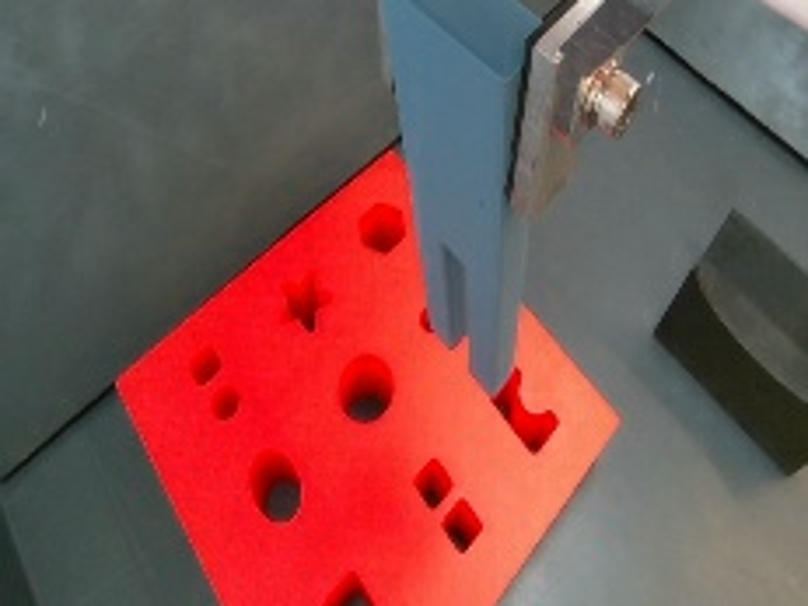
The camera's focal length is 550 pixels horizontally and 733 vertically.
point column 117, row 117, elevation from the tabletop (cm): 9.3
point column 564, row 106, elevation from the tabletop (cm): 30.4
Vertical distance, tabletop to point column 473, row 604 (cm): 4.9
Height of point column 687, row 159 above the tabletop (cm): 0.0
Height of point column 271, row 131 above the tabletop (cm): 5.0
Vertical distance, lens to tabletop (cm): 38.3
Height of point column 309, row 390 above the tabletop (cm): 4.8
